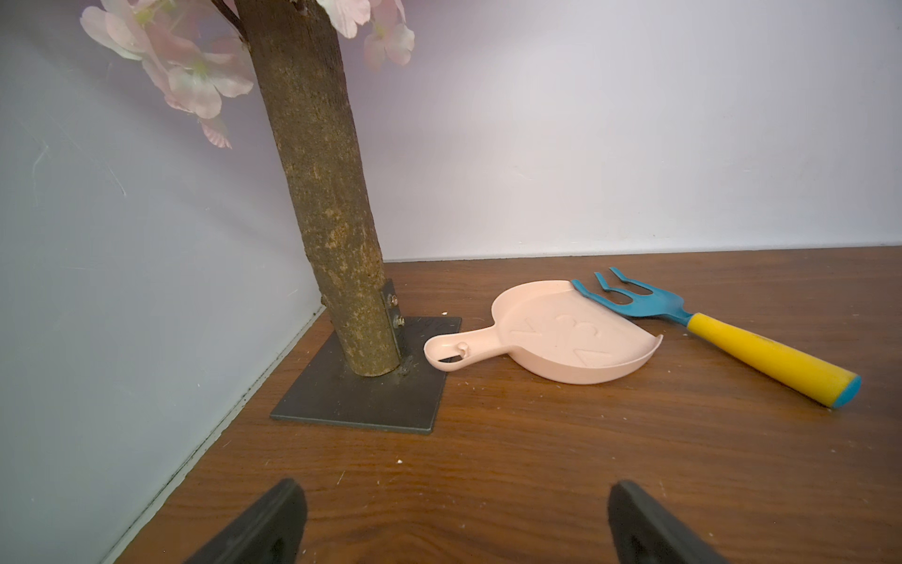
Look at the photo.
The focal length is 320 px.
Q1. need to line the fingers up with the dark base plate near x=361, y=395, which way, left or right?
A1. left

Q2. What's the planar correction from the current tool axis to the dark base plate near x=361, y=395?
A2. 80 millimetres to the left, 106 millimetres down

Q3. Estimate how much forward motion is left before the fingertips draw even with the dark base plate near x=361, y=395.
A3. about 156 millimetres

